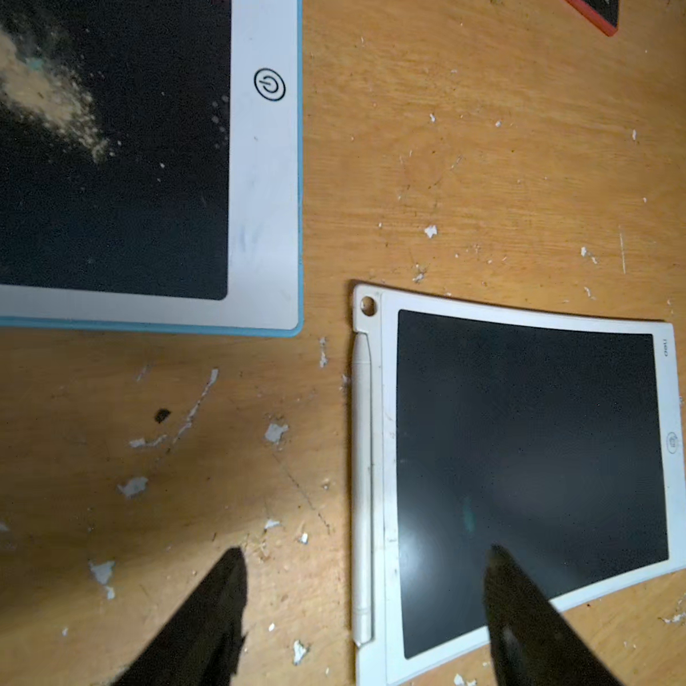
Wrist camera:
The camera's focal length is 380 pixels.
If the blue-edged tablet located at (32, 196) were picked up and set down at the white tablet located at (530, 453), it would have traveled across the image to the right.
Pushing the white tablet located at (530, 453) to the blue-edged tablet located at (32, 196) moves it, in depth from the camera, closer
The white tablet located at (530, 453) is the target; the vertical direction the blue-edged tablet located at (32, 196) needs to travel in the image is down.
